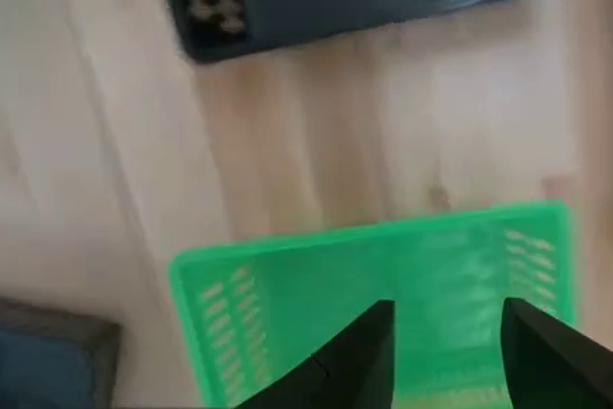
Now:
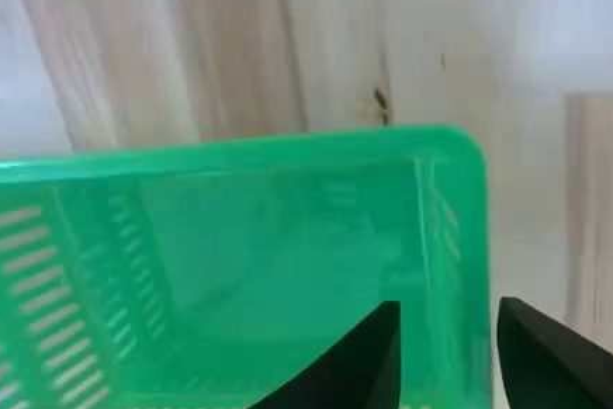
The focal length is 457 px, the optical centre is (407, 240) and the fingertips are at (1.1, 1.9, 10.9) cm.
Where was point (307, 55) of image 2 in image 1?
[392, 169]
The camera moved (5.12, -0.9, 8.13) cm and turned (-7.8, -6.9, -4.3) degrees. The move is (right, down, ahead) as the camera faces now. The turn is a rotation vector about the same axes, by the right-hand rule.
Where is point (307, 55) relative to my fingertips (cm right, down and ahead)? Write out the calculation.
In image 1: (392, 169)
Lens distortion: small
Without the rotation = (392, 169) rotated by (7.8, 6.9, 4.3) degrees = (456, 104)
Parallax in x = 456 - 307 = 149 px
Pixels from centre = 456 - 407 = 49 px
Depth = (focal length * move right - pixels from centre * move ahead) / parallax = (457 * 5.12 - 49 * 8.13) / 149 = (2339.84 - 398.37) / 149 = 1941.47 / 149 = 13.0 cm
Right of the camera = (x - centre x) * depth / focal length = (307 - 407) * 13.0 / 457 = -2.8 cm
Down from the camera = (y - centre y) * depth / focal length = (55 - 240) * 13.0 / 457 = -5.3 cm
Offset = (right, down, depth) - fingertips = (-2.8, -5.3, 13.0) - (1.1, 1.9, 10.9) = (-3.9, -7.2, 2.1) cm
Between the fingers? no
